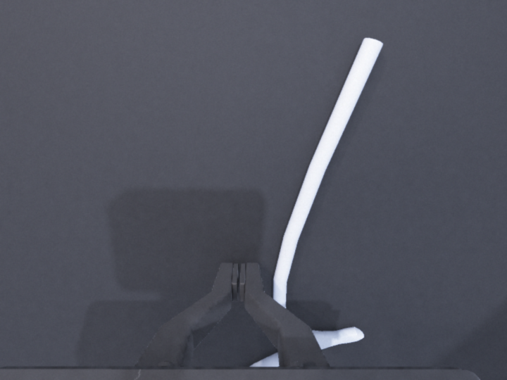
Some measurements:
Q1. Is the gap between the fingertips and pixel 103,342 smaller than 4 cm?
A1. no

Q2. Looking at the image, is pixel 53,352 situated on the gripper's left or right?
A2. left

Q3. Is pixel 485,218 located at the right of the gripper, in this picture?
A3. yes

